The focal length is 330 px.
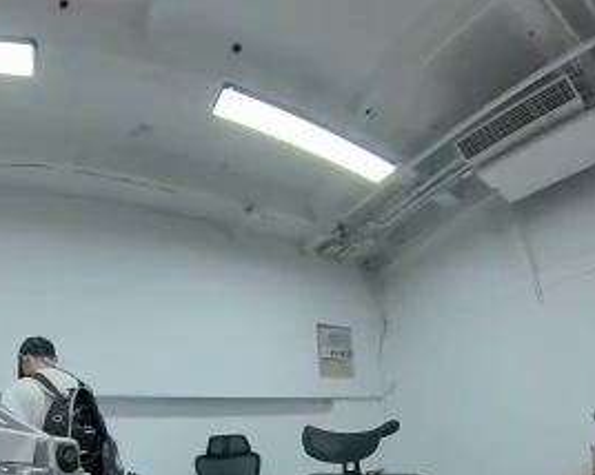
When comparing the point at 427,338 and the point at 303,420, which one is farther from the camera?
the point at 427,338

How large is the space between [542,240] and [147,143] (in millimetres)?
3308

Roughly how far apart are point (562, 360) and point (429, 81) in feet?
7.701

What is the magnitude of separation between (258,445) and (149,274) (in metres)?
1.768

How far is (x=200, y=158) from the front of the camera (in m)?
2.952

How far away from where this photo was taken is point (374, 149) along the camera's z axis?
2332 mm

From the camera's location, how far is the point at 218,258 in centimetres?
319.2

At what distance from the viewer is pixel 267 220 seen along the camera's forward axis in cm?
345.3

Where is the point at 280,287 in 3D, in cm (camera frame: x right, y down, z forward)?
(-17.1, 49.0, 338.3)

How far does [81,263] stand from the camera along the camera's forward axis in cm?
255.4

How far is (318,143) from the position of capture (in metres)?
2.237

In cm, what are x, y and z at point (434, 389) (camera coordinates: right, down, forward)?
(138.3, 144.9, 293.6)

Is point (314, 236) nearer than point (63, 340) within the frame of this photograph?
No

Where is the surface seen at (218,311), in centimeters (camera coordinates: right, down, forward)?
(-70.9, 63.2, 292.8)

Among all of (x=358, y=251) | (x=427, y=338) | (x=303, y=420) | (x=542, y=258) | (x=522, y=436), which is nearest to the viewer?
(x=522, y=436)

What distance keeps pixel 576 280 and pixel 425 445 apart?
2107 mm

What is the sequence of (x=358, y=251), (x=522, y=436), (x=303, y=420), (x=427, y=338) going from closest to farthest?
(x=522, y=436) → (x=303, y=420) → (x=427, y=338) → (x=358, y=251)

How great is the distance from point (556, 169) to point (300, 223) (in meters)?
2.236

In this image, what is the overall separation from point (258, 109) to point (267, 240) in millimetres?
1759

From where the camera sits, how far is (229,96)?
1.906m

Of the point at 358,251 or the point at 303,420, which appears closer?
the point at 303,420

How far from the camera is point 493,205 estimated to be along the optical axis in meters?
3.043

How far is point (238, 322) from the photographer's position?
2.967 m
